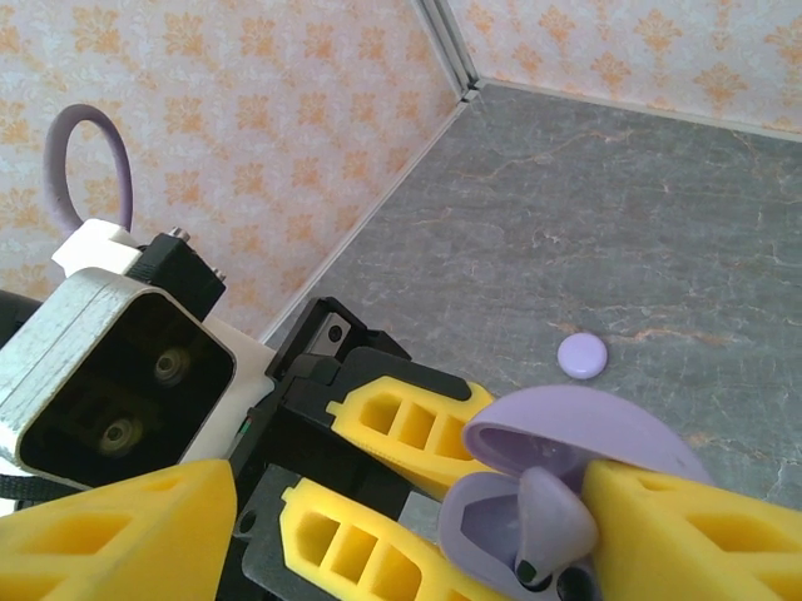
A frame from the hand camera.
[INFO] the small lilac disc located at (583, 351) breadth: 4.8 cm
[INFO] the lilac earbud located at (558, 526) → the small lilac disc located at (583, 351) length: 44.4 cm
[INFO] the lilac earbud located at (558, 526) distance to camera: 8.8 cm
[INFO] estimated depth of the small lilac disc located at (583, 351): 50.4 cm
